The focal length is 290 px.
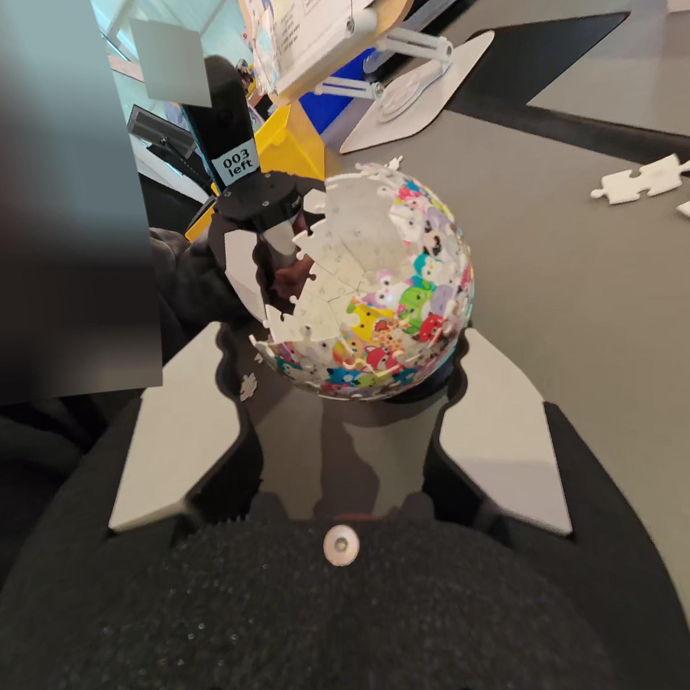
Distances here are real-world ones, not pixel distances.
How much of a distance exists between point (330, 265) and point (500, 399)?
8.7 cm

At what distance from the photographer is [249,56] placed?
368.6cm

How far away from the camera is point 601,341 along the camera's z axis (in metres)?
0.14

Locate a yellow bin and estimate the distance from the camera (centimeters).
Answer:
(286, 141), 44.4 centimeters

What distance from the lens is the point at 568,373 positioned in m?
0.15

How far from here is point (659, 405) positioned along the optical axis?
12.2 centimetres

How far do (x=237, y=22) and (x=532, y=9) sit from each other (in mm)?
5106

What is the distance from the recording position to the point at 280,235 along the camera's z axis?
0.26 meters

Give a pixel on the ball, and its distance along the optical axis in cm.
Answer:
(377, 291), 11.5 cm

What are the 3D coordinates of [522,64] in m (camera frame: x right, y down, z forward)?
(0.186, -0.293, 0.303)

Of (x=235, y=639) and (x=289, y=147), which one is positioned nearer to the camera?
(x=235, y=639)

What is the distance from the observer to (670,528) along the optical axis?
105 mm

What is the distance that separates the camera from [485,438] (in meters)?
0.07

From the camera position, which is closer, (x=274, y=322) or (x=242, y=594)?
(x=242, y=594)

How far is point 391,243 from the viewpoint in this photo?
117 mm

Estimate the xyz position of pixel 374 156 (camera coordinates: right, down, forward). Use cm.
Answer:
(4.4, -28.2, 43.3)

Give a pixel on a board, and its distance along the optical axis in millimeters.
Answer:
[316, 47], 344 millimeters

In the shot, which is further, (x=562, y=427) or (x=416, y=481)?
(x=416, y=481)

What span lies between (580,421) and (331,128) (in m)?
0.74

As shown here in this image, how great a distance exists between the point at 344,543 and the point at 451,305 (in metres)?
0.10
